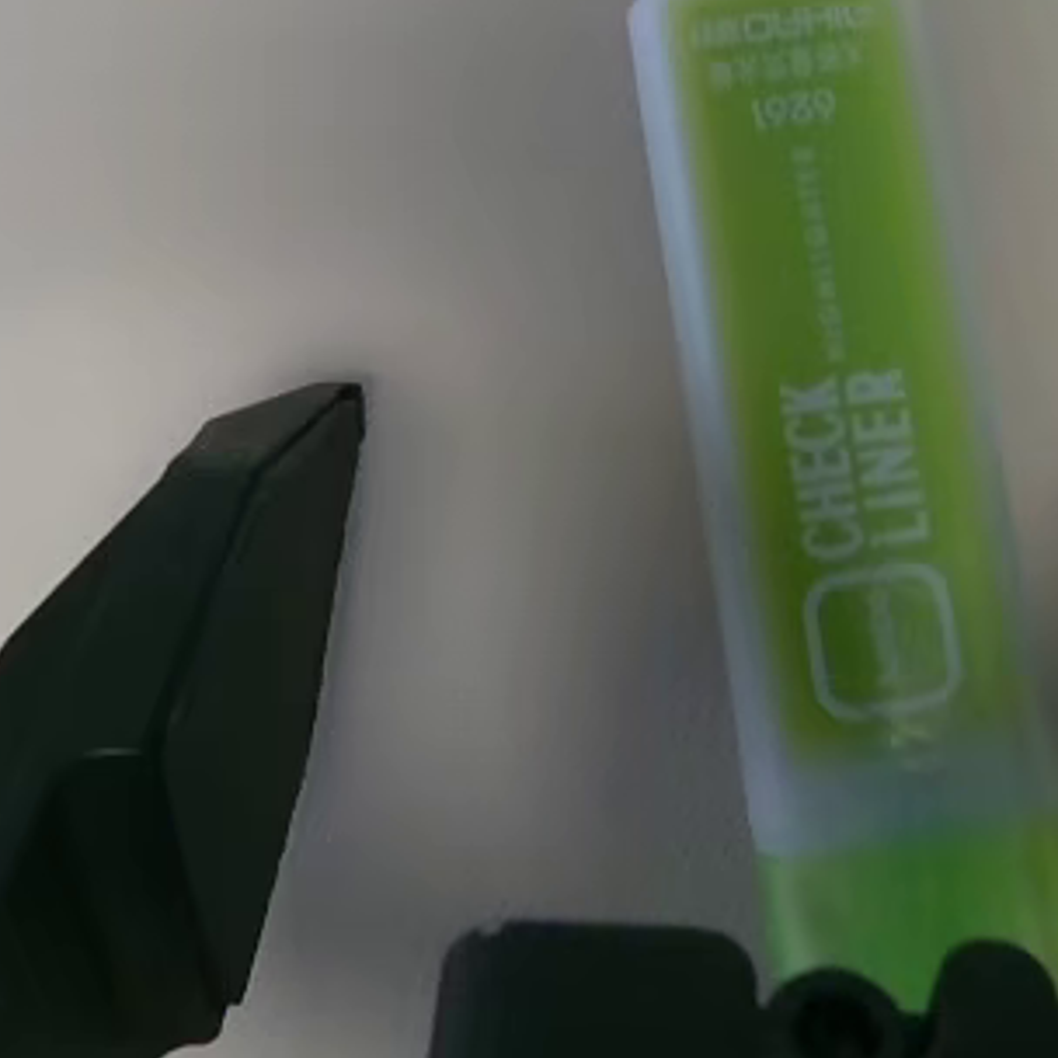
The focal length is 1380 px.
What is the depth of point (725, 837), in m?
0.11
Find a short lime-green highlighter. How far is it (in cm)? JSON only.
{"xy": [833, 537], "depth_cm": 10.3}
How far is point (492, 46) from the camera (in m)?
0.12
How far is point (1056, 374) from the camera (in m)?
0.12
